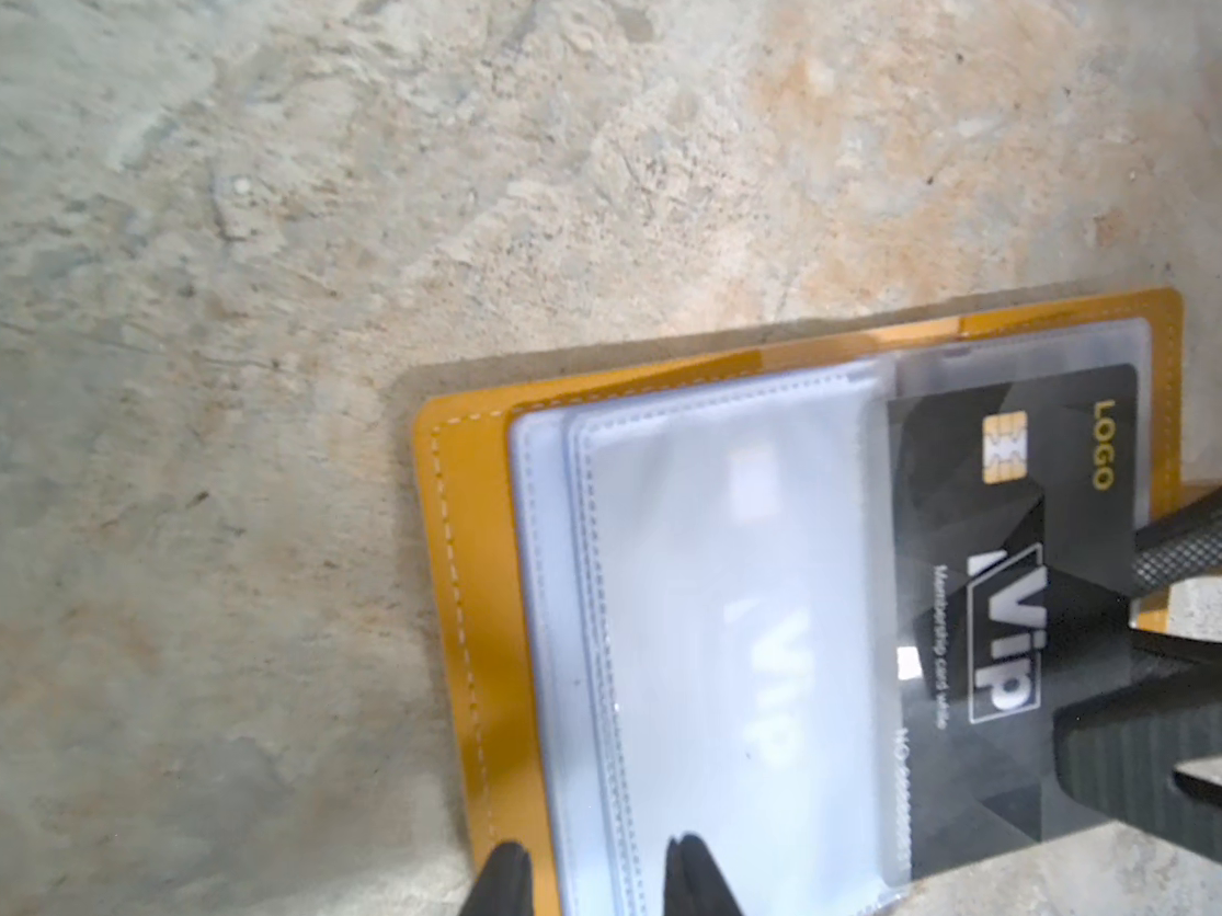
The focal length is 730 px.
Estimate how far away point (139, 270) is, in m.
0.087
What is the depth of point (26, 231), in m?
0.083
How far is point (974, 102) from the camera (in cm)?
13.1
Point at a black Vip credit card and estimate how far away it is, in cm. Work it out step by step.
Position in the image: (1016, 461)
Edge pixels: (1012, 384), (1027, 846)
Size in the image = √((1027 − 1012)² + (846 − 384)²) = 462 px
Real size ≈ 8.5 cm
Distance from the camera = focal length × real size / size in the image = 730 × 8.5 / 462 = 13.4 cm
